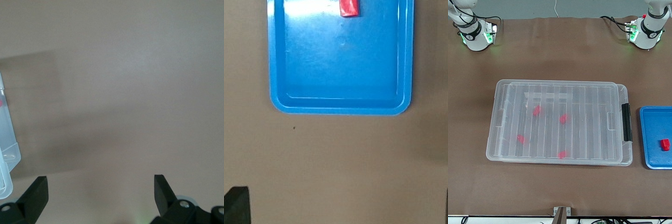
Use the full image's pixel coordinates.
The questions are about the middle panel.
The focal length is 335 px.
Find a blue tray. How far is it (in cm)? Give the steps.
Pixel: (340, 70)
Endpoints: (268, 22), (413, 22)
Size in the image = 413 - 268 = 145 px
Real size ~ 26.6 cm
Distance = focal length * real size / size in the image = 335 * 26.6 / 145 = 61.5 cm
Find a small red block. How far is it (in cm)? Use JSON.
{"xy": [347, 2], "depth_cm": 59.3}
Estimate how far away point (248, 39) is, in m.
0.641
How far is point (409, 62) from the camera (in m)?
0.613
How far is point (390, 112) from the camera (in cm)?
62.9
